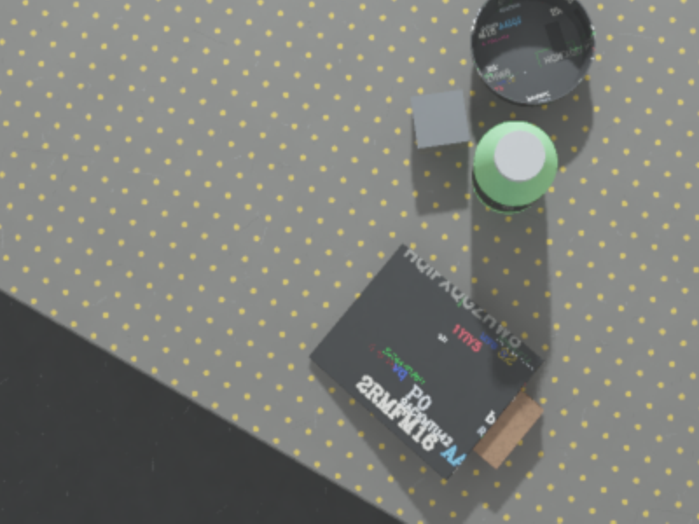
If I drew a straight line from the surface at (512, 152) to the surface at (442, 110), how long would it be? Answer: 4 inches
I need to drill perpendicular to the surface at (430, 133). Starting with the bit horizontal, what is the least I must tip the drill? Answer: 90 deg
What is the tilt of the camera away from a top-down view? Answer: 6 deg
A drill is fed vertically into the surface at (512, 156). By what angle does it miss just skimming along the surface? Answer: 90 deg
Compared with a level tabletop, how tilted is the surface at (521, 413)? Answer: 0 deg
